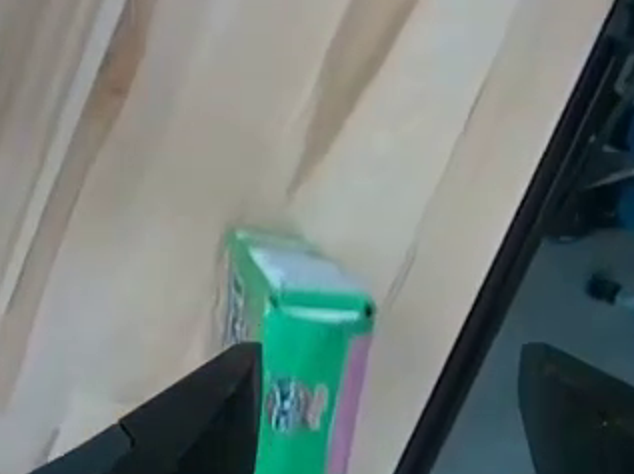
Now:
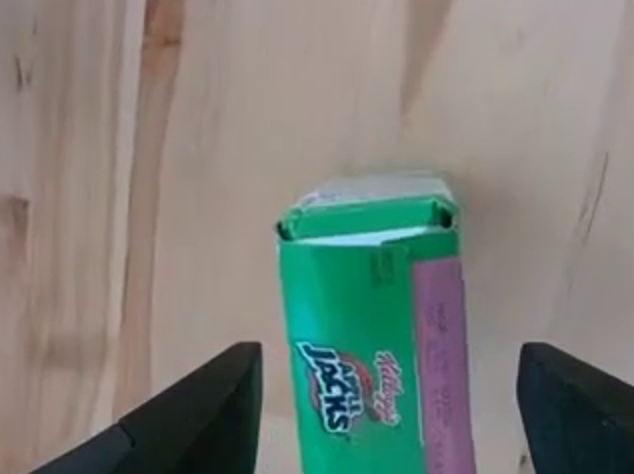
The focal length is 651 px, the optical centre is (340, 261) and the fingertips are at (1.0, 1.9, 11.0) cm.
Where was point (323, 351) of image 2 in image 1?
[284, 379]
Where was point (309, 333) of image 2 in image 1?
[278, 367]
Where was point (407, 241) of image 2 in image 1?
[348, 323]
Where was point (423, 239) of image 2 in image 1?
[356, 323]
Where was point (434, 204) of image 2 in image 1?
[364, 301]
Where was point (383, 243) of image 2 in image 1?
[337, 323]
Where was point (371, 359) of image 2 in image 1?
[313, 388]
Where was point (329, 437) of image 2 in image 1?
[274, 434]
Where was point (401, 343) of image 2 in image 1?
[332, 381]
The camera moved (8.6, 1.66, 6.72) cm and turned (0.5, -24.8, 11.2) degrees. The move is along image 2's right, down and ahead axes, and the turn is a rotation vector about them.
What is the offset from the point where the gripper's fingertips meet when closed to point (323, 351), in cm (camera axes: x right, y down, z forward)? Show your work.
Match in image 1: (284, 379)
Lens distortion: small
Without the rotation = (284, 379) rotated by (-0.5, 24.8, -11.2) degrees = (601, 373)
Parallax in x = 601 - 323 = 278 px
Pixels from centre = 601 - 340 = 261 px
Depth = (focal length * move right - pixels from centre * move ahead) / parallax = (651 * 8.6 - 261 * 6.72) / 278 = (5598.6 - 1753.92) / 278 = 3844.68 / 278 = 13.8 cm
Right of the camera = (x - centre x) * depth / focal length = (323 - 340) * 13.8 / 651 = -0.4 cm
Down from the camera = (y - centre y) * depth / focal length = (351 - 261) * 13.8 / 651 = 1.9 cm
From the fingertips = (right, down, depth) - fingertips = (-0.4, 1.9, 13.8) - (1.0, 1.9, 11.0) = (-1.4, 0.0, 2.8) cm
Between the fingers? no
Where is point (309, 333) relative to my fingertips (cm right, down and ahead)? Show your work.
Match in image 1: (278, 367)
Lens distortion: small
Without the rotation = (278, 367) rotated by (-0.5, 24.8, -11.2) degrees = (592, 361)
Parallax in x = 592 - 309 = 283 px
Pixels from centre = 592 - 340 = 252 px
Depth = (focal length * move right - pixels from centre * move ahead) / parallax = (651 * 8.6 - 252 * 6.72) / 283 = (5598.6 - 1693.44) / 283 = 3905.16 / 283 = 13.8 cm
Right of the camera = (x - centre x) * depth / focal length = (309 - 340) * 13.8 / 651 = -0.7 cm
Down from the camera = (y - centre y) * depth / focal length = (333 - 261) * 13.8 / 651 = 1.5 cm
From the fingertips = (right, down, depth) - fingertips = (-0.7, 1.5, 13.8) - (1.0, 1.9, 11.0) = (-1.7, -0.4, 2.8) cm
Between the fingers? no
